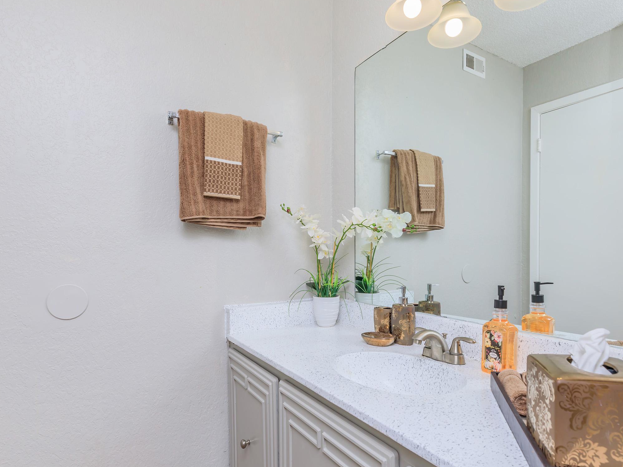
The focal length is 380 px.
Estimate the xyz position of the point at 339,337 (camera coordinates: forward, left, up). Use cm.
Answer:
(141, -10, -38)

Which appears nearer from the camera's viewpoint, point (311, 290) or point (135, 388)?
point (135, 388)

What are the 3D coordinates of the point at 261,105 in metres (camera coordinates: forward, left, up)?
(1.62, 0.21, 0.54)

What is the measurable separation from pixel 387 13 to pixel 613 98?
0.74 meters

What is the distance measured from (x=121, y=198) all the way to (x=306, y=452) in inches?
39.4

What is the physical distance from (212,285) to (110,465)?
0.68 meters

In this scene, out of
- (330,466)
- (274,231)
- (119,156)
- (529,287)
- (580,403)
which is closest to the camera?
(580,403)

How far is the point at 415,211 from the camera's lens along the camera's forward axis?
140 centimetres

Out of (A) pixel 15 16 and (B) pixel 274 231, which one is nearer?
(A) pixel 15 16

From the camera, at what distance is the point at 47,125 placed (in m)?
1.22

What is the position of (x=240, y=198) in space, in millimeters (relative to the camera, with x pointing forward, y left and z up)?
(1431, 265, 132)

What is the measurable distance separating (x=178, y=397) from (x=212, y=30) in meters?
1.41

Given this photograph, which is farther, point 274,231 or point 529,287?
point 274,231

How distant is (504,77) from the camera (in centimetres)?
110

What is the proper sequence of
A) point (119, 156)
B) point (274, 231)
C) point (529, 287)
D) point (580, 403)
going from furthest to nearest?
point (274, 231)
point (119, 156)
point (529, 287)
point (580, 403)

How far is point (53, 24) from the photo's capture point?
123 centimetres

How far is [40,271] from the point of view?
1.20m

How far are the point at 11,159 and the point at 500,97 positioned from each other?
147 centimetres

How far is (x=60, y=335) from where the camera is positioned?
4.03 ft

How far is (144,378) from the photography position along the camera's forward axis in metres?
1.36

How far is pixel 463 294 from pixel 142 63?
1.36m

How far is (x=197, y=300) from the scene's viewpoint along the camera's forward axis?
4.78 ft

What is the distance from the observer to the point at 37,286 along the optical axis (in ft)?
3.93
